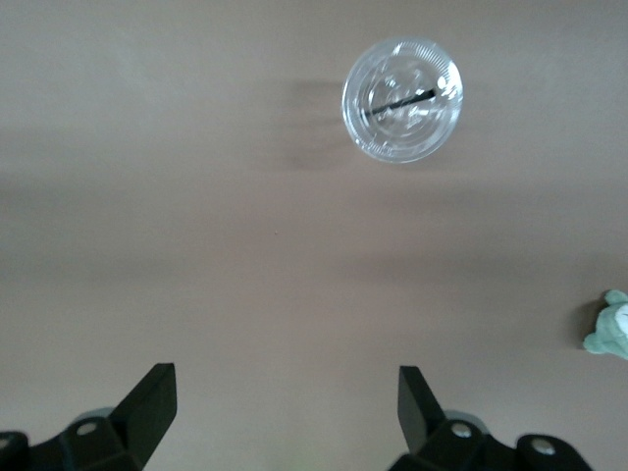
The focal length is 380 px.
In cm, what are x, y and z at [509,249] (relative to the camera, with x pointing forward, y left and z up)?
(49.7, -25.4, -1.7)

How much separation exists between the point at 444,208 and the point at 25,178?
52.5 cm

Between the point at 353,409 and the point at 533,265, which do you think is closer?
the point at 533,265

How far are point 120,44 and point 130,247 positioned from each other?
24.2 cm

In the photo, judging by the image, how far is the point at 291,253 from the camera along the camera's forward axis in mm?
497

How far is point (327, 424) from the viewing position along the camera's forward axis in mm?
579

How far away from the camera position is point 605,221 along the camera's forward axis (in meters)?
0.486

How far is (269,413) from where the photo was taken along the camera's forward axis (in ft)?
1.875

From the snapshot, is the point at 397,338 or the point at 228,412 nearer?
the point at 397,338

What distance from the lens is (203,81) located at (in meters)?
0.434

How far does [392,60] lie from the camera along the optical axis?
300 millimetres

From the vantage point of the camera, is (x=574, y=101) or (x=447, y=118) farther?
(x=574, y=101)

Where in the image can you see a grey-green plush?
[609, 330]

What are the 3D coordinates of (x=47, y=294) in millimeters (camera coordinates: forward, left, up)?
(512, 366, -79)

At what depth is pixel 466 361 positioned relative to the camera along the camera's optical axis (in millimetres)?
547

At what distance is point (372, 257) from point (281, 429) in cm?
30.8

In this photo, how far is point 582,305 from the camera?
521 mm

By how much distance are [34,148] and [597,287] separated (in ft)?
2.455
